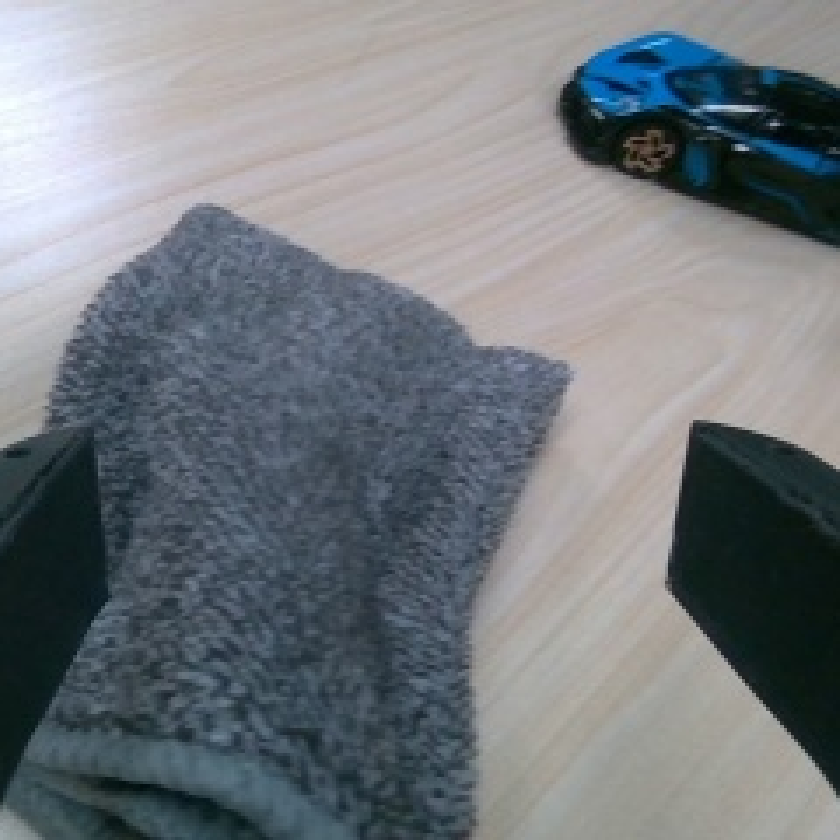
Can you estimate how wide the wheel at (645, 141) actually is? Roughly is fine. Spell it out.
Answer: twenty-two millimetres
depth of the car
Roughly is fine. Spell it out.
Answer: two hundred fifty-nine millimetres
how far between the grey knitted cloth at (316, 432) and the wheel at (645, 141)
Roughly is fine. Spell it out.
Answer: two hundred three millimetres
Could you check which is nearer to the camera, the grey knitted cloth or the wheel at (645, 141)?
Answer: the grey knitted cloth
